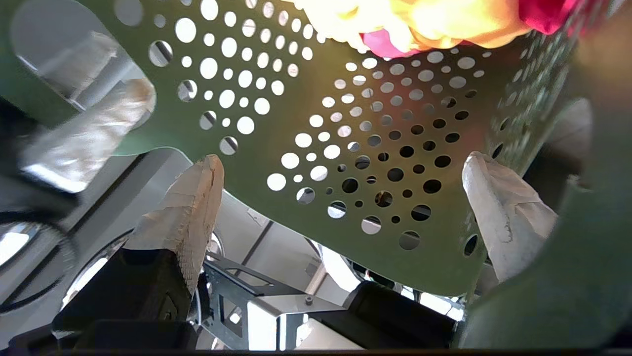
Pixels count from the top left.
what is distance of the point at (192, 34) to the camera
27.8cm
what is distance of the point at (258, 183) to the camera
36.0cm
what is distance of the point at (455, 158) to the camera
32.7cm
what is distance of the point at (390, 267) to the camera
29.1cm
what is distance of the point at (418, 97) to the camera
37.8cm
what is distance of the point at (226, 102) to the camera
33.9cm
